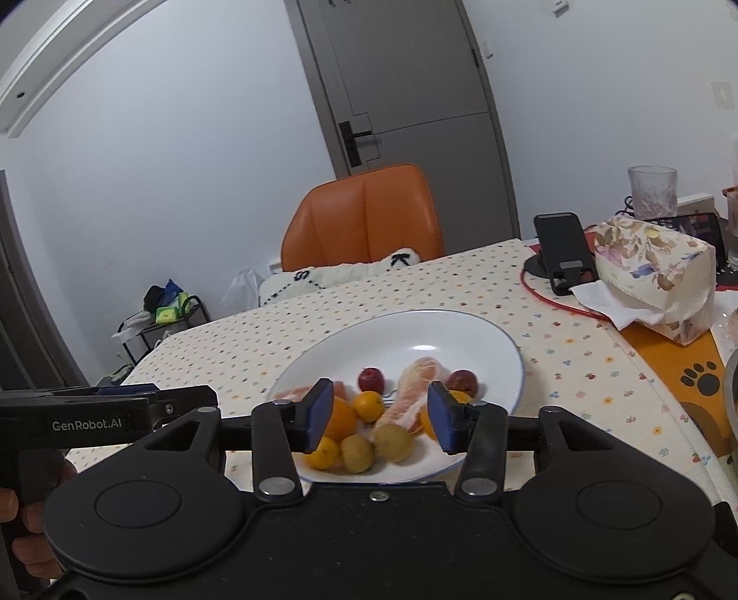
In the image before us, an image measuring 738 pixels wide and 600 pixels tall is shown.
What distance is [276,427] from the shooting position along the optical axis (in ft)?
0.268

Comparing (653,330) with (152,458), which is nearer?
(152,458)

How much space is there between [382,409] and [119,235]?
2.263 metres

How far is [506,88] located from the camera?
1292 millimetres

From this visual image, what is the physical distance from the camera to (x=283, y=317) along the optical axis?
53.3 centimetres

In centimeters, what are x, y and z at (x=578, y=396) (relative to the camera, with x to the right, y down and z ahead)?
(15.2, 7.0, 22.7)

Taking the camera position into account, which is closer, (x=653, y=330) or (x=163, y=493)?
(x=163, y=493)

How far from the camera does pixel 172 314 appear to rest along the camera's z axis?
1.704m

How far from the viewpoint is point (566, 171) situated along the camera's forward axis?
1081mm

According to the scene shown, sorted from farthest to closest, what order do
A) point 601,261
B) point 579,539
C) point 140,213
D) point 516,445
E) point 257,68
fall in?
point 140,213, point 257,68, point 601,261, point 516,445, point 579,539

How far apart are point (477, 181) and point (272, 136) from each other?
1.082 meters

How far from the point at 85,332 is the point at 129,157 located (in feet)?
4.785

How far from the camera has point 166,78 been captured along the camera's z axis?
53.16 inches

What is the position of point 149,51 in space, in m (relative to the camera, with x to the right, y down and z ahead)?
(-1.348, -1.484, 1.252)

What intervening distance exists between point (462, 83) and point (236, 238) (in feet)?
4.782

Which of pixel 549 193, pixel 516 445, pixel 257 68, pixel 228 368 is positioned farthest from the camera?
pixel 257 68

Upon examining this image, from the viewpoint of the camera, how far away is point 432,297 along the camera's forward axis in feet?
1.470

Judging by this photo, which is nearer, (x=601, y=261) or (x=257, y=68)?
(x=601, y=261)

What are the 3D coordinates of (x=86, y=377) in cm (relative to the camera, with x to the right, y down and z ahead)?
(-254.5, 63.0, 214.5)

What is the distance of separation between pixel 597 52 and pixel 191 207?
6.489 feet

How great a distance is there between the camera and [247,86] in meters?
1.429

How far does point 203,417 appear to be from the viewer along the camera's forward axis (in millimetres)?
81

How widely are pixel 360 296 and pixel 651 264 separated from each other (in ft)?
1.301
